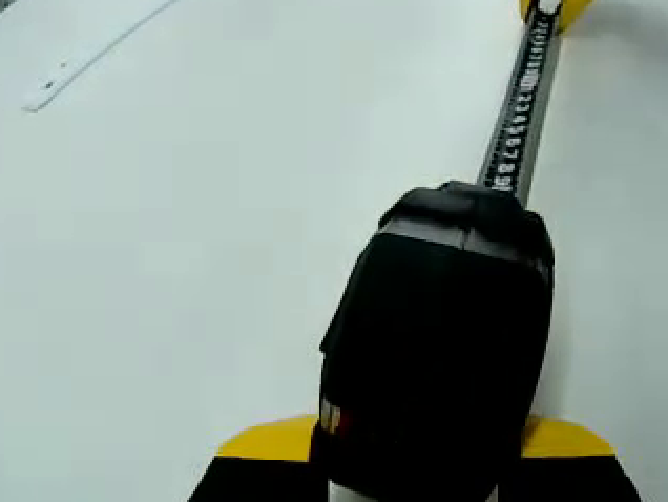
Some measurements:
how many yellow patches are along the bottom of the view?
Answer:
There are two, one on each side of the black object.
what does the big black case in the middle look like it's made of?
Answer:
It looks like it's made of plastic.
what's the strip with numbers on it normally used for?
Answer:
It's normally used for measuring lengths.
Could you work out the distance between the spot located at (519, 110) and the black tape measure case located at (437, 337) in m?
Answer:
0.191m
